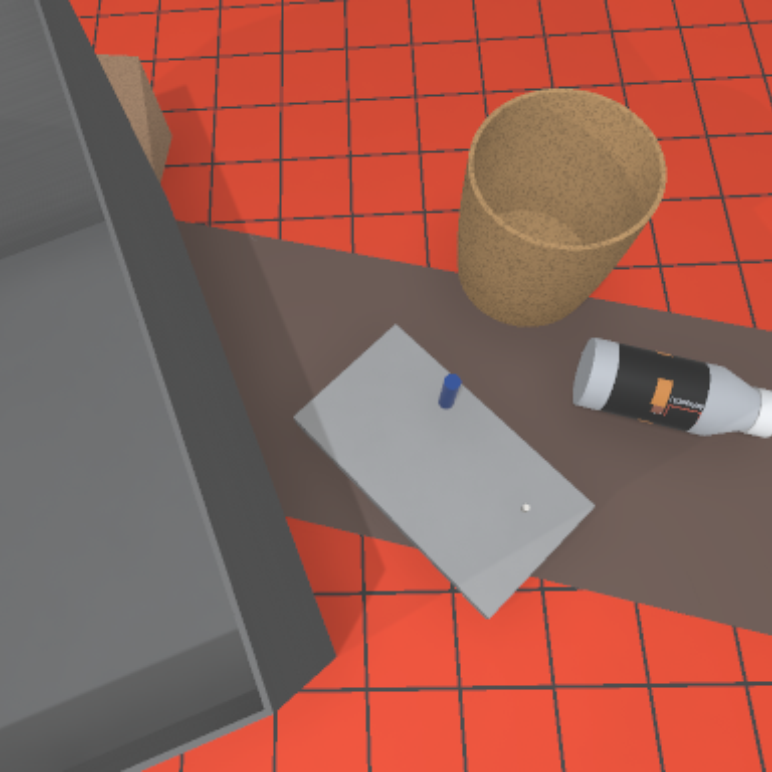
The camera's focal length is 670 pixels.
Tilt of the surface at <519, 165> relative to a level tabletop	86 degrees
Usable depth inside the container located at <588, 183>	11.3 centimetres
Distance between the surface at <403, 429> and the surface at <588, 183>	21.3 centimetres
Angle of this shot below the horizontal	71 degrees
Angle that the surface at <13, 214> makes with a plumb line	0 degrees
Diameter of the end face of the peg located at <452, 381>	1.1 centimetres
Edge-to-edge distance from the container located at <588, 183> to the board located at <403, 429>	5.4 centimetres
